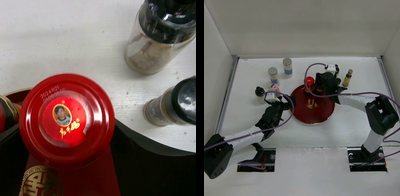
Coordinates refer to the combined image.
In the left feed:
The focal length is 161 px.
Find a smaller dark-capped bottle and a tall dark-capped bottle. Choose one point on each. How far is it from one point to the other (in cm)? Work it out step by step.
Smaller dark-capped bottle: pixel (178, 104), depth ≈ 13.1 cm
Tall dark-capped bottle: pixel (164, 32), depth ≈ 14.8 cm
Gap across the image ≈ 6.6 cm
Depth gap = 14.8 - 13.1 = 1.7 cm
Straight-line distance = √(gap across the image² + depth gap²) = √(6.6² + 1.7²) = 6.8 cm
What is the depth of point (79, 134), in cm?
10.0
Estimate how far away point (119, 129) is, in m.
0.110
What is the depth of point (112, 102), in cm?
24.3
